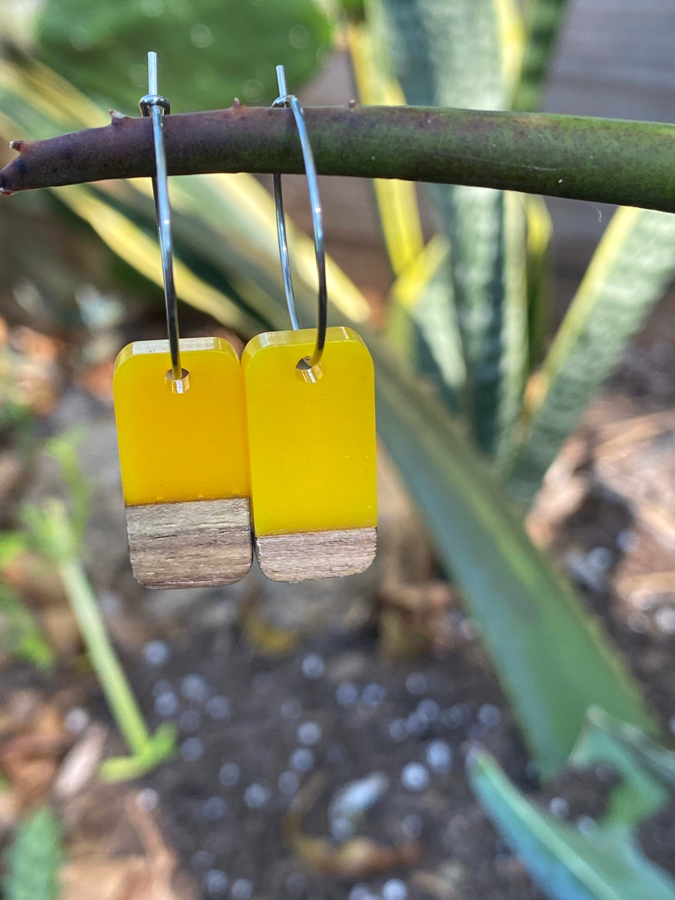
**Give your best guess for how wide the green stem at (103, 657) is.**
0.6 cm

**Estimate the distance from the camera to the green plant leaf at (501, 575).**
20.2 cm

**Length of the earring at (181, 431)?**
5.7 cm

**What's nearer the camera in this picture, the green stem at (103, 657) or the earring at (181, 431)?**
The earring

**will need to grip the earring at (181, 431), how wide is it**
1.3 cm

